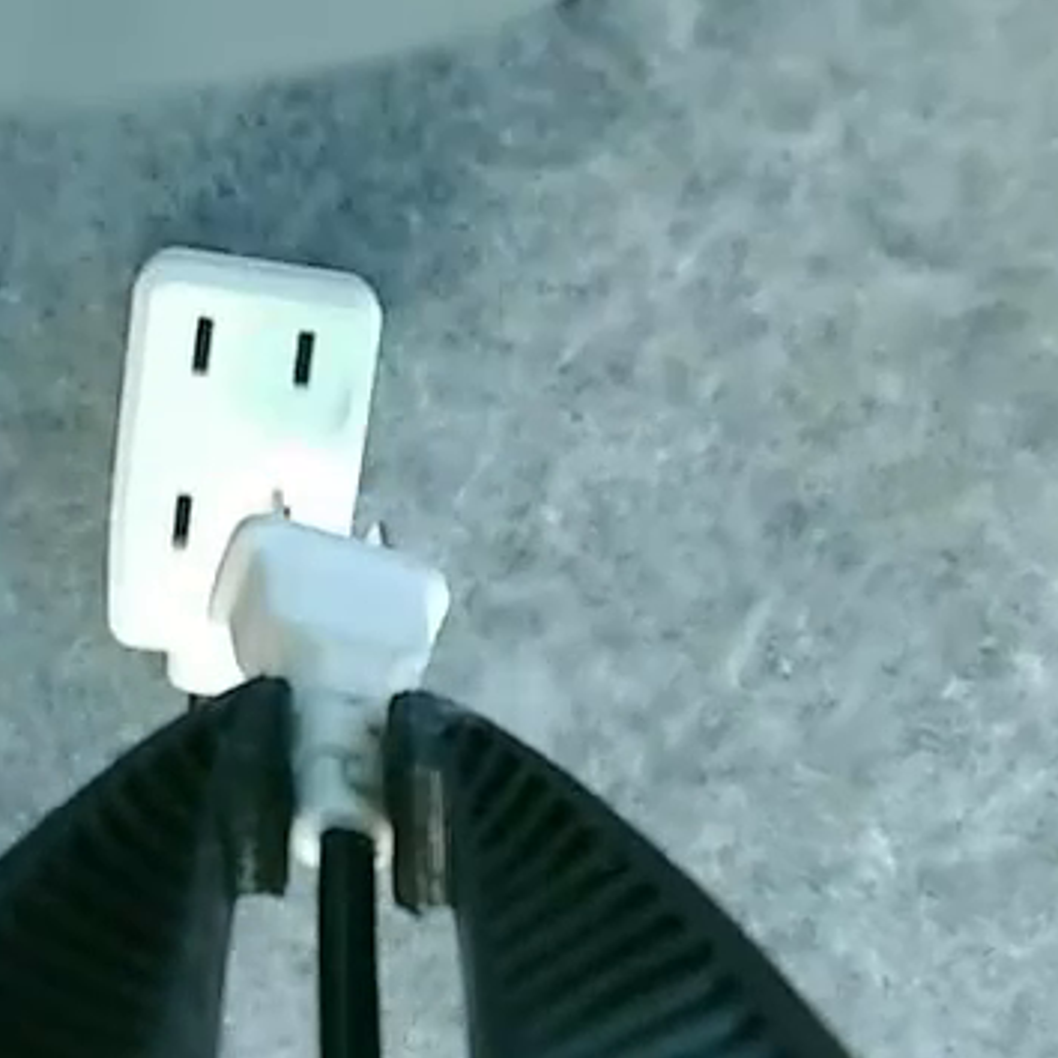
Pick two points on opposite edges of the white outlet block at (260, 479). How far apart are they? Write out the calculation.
True size ≈ 2.9 cm
Edge pixels: (118, 462), (356, 491)
Size in the image = √((356 − 118)² + (491 − 462)²) = 240 px
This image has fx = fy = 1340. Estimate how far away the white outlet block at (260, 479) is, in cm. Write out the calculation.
Distance = focal length × true size / size in the image = 1340 × 2.9 / 240 = 16.2 cm
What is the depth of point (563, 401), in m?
0.18
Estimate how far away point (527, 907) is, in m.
0.10
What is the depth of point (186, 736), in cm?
11.6
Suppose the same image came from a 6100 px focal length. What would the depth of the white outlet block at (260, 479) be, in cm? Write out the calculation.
Distance = focal length × true size / size in the image = 6100 × 2.9 / 240 = 73.7 cm
